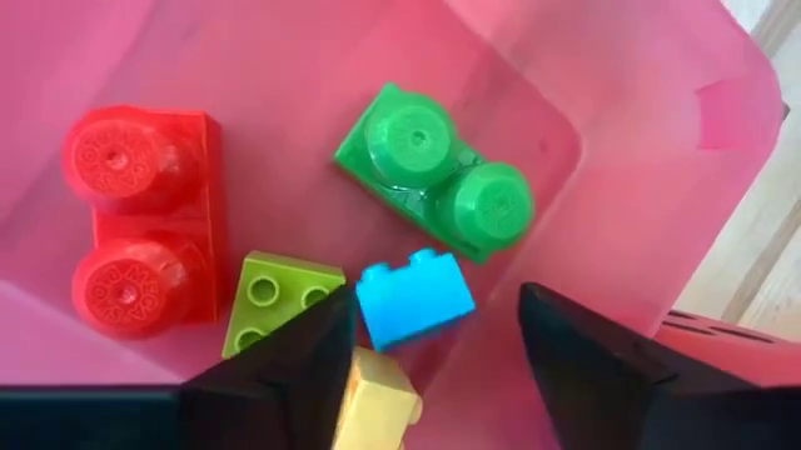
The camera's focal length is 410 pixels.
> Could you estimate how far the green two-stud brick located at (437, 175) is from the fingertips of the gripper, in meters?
The green two-stud brick located at (437, 175) is 0.035 meters away.
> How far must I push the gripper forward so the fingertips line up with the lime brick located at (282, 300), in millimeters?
12 millimeters in the pointing direction.
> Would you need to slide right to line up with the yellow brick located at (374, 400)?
no
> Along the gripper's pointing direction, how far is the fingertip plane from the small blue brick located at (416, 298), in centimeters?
1.4 centimeters.
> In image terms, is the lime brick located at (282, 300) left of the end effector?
yes
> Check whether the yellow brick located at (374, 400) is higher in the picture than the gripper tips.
No.
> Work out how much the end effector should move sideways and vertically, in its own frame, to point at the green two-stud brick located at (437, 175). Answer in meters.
Aligning the claw with the green two-stud brick located at (437, 175) in gripper coordinates takes 0.001 meters to the left and 0.030 meters up.
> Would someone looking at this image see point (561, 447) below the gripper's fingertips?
Yes.
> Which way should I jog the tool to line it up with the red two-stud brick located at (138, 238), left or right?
For the red two-stud brick located at (138, 238), it's left.
